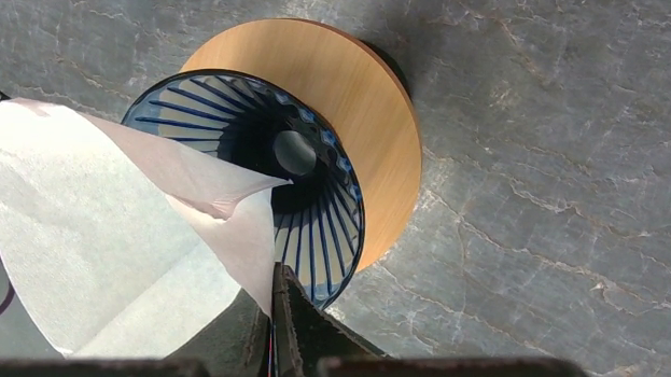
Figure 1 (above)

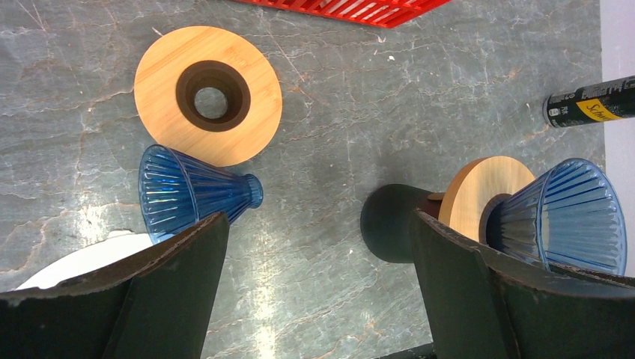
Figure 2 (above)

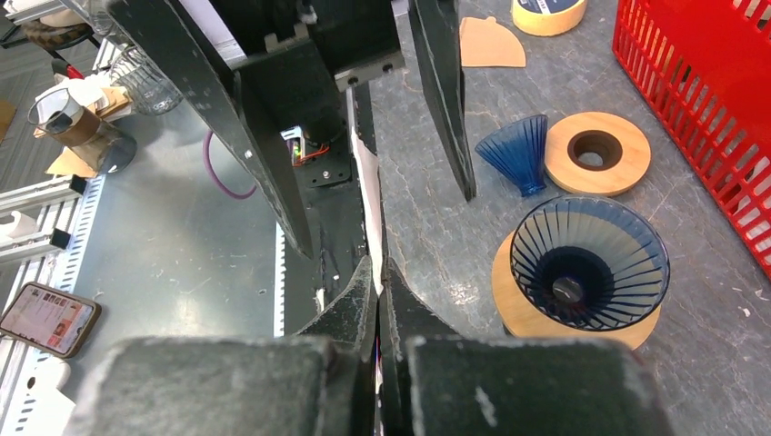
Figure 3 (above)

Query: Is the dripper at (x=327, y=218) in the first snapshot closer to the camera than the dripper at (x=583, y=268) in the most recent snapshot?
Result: yes
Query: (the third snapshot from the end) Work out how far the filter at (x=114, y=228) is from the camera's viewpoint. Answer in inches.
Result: 5.8
